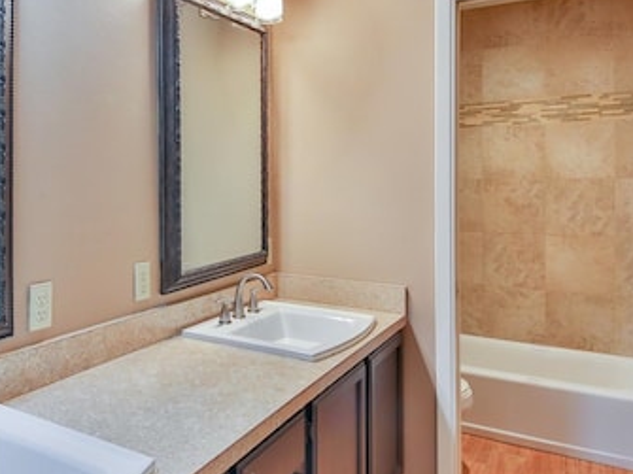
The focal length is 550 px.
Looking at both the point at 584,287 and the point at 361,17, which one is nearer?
the point at 361,17

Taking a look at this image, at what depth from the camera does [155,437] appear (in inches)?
44.2

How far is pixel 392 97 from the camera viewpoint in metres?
2.24

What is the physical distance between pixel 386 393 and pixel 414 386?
0.66ft

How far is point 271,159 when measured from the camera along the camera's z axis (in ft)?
7.98

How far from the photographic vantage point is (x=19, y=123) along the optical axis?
123cm

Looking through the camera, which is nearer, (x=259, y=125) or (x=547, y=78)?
(x=259, y=125)

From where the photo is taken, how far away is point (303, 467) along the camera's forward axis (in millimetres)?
1538

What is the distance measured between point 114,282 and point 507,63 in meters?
3.03

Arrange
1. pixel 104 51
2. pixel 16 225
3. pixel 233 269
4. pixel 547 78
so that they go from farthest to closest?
pixel 547 78
pixel 233 269
pixel 104 51
pixel 16 225

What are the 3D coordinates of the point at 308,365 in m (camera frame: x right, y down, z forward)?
(-0.04, 0.36, 1.63)

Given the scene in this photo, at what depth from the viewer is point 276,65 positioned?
242 centimetres

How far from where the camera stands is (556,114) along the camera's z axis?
11.9 ft

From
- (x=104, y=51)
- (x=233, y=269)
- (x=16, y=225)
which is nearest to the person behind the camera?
(x=16, y=225)

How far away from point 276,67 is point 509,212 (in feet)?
6.64

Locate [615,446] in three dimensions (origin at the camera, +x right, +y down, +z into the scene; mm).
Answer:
(1325, 946, 2984)

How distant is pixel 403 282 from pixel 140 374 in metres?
1.17

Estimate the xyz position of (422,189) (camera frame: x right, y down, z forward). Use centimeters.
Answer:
(39, -19, 223)

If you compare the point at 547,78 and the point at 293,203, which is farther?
the point at 547,78

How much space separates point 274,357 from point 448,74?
1244 millimetres

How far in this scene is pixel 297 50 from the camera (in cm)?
237

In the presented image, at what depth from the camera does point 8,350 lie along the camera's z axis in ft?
4.10

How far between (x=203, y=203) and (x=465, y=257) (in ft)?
7.84
